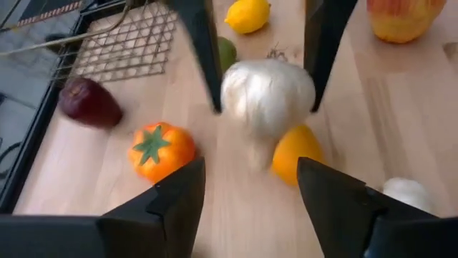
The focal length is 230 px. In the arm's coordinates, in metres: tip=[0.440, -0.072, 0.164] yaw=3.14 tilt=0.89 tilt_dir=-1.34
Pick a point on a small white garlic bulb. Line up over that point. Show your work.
Small white garlic bulb: at (403, 189)
Going straight down, the gripper lands at: (283, 221)
Offset right in the image ≈ 0.104 m
Offset up in the image ≈ 0.014 m
Image right, in the arm's axes = (cos(yaw), sin(yaw)) = (cos(3.14), sin(3.14)) = (-1.000, 0.002)
Image up, in the arm's axes = (-sin(yaw), cos(yaw)) = (-0.002, -1.000)
Move = offset right * image right + offset up * image up = 0.104 * (-1.000, 0.002) + 0.014 * (-0.002, -1.000) = (-0.104, -0.014) m
New position = tip + move = (0.440, -0.072) + (-0.104, -0.014) = (0.336, -0.086) m
Distance to move = sqrt((-0.104)^2 + (-0.014)^2) = 0.105 m
Lined up already (within 0.02 m)? 0.105 >= 0.02, so no
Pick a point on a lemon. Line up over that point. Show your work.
Lemon: at (247, 17)
Going straight down, the gripper lands at: (283, 221)
Offset right in the image ≈ -0.017 m
Offset up in the image ≈ 0.280 m
Image right, in the arm's axes = (cos(yaw), sin(yaw)) = (cos(3.14), sin(3.14)) = (-1.000, 0.002)
Image up, in the arm's axes = (-sin(yaw), cos(yaw)) = (-0.002, -1.000)
Move = offset right * image right + offset up * image up = -0.017 * (-1.000, 0.002) + 0.280 * (-0.002, -1.000) = (0.016, -0.280) m
New position = tip + move = (0.440, -0.072) + (0.016, -0.280) = (0.456, -0.352) m
Distance to move = sqrt(0.016^2 + (-0.280)^2) = 0.280 m
Lined up already (within 0.02 m)? 0.280 >= 0.02, so no
